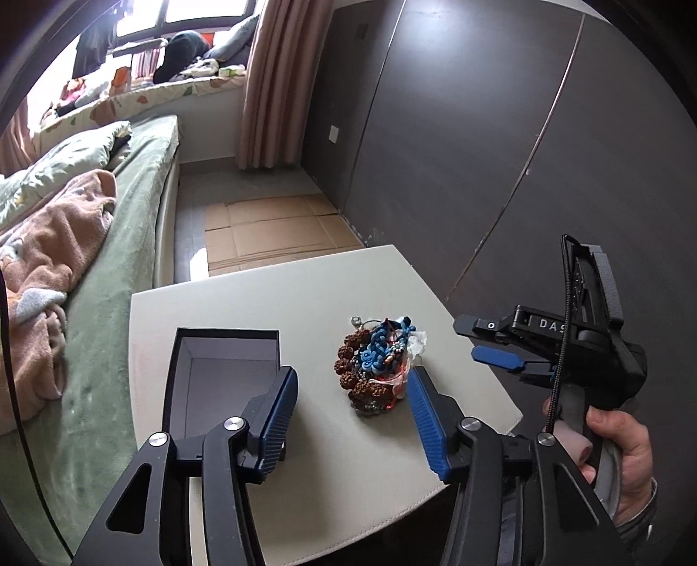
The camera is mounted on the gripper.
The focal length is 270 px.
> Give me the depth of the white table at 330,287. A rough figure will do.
I'd say 38 cm.
